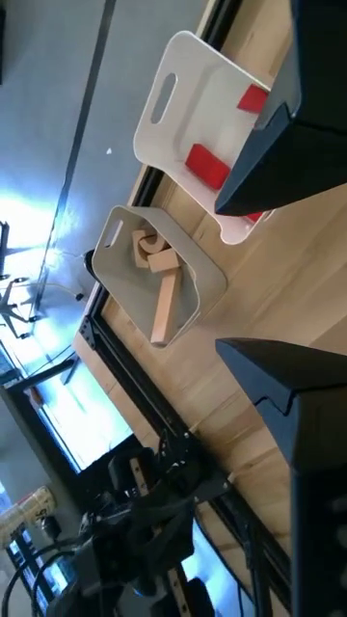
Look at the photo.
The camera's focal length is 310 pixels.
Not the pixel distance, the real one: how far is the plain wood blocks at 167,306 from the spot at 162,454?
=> 32.1 cm
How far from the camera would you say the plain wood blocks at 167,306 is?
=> 48.8 cm
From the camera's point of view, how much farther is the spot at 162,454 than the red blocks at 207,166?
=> 20.1 cm
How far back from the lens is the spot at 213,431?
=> 57.4 cm
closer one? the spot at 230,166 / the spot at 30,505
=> the spot at 230,166
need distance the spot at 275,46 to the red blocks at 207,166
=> 14.1 cm
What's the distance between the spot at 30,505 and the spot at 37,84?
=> 254.5 cm
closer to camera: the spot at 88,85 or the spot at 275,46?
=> the spot at 275,46
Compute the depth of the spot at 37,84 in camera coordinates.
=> 218.3 cm
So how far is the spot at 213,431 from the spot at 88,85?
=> 207.7 cm
